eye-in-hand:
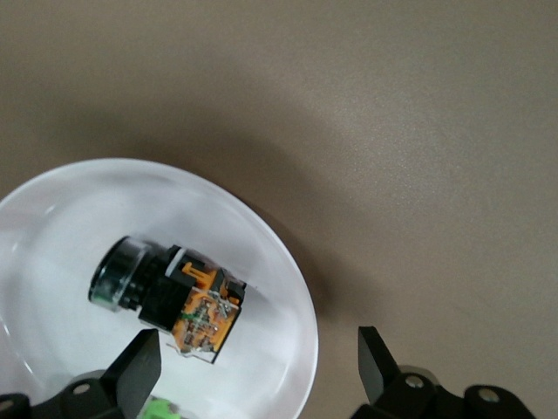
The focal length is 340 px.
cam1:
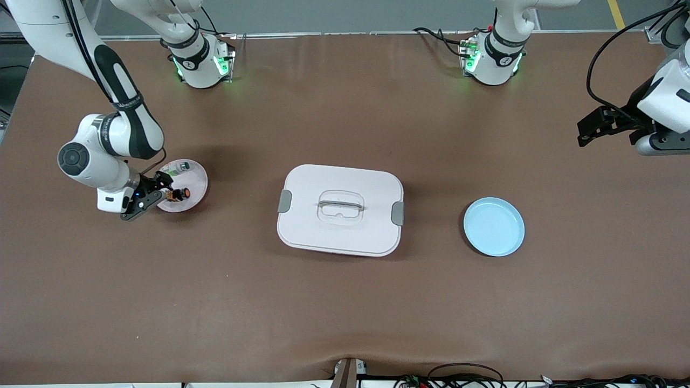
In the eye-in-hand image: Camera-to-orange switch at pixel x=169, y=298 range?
0.154 meters
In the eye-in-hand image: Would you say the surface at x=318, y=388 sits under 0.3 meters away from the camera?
yes
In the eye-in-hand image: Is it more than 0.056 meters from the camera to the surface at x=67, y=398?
yes
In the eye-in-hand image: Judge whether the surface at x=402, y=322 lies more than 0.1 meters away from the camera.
yes
